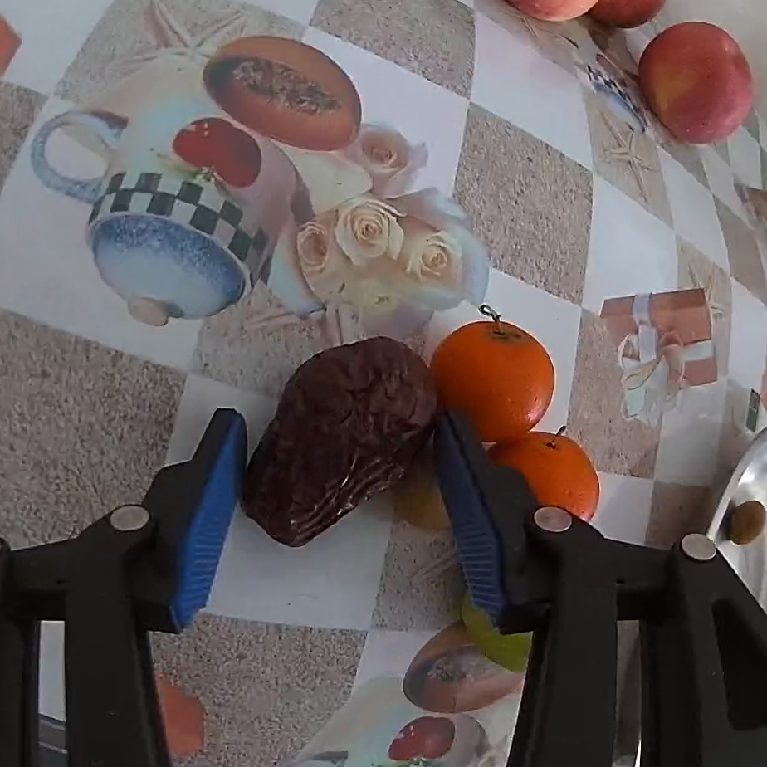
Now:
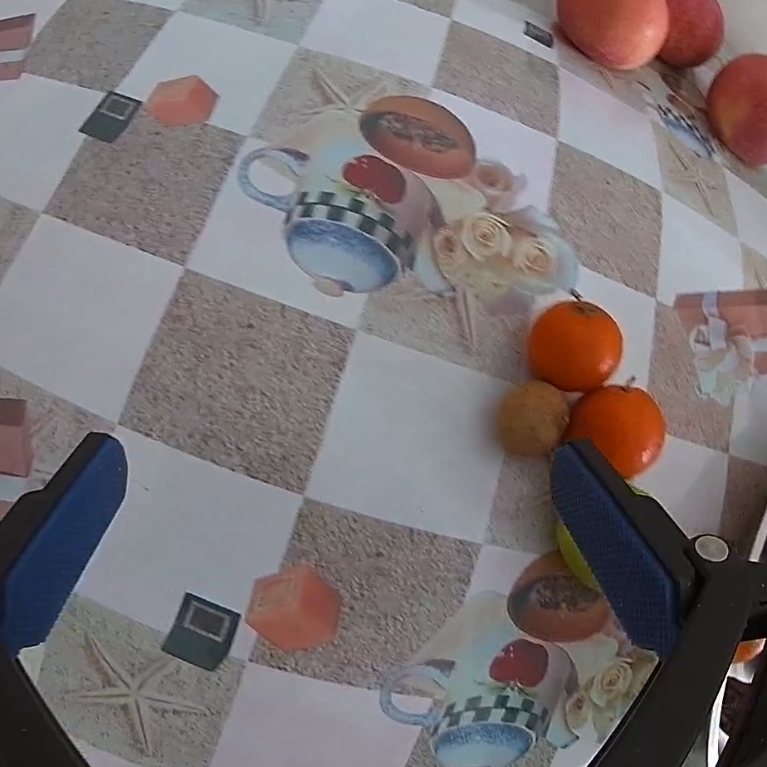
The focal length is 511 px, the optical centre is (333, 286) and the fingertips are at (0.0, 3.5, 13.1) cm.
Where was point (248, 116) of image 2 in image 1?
[55, 67]
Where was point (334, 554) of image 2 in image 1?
[185, 660]
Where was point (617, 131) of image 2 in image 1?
[543, 95]
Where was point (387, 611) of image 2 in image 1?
[259, 714]
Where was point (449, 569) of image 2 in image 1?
[330, 661]
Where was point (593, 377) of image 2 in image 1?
[520, 424]
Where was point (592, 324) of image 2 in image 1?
[520, 357]
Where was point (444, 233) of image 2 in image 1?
[312, 229]
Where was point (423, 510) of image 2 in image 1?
[292, 601]
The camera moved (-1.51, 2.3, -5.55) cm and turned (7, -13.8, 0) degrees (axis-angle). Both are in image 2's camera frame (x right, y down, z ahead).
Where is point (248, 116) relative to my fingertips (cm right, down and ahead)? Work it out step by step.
In image 1: (55, 67)
Lens distortion: too large to triangulate
Depth ≈ 21.1 cm
Right of the camera ≈ -3.7 cm
Down from the camera ≈ -7.4 cm
Offset = (right, down, depth) − fingertips = (-3.7, -7.4, 21.1) − (0.0, 3.5, 13.1) = (-3.7, -10.9, 8.0) cm
If I closed now, would that point be between the fingertips? no
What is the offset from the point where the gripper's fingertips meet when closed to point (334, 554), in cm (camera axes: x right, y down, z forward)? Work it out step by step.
In image 1: (185, 660)
Lens distortion: too large to triangulate
Depth ≈ 15.5 cm
Right of the camera ≈ 0.1 cm
Down from the camera ≈ 9.0 cm
Offset = (right, down, depth) − fingertips = (0.1, 9.0, 15.5) − (0.0, 3.5, 13.1) = (0.1, 5.5, 2.4) cm
If I closed now, would that point be between the fingertips? no
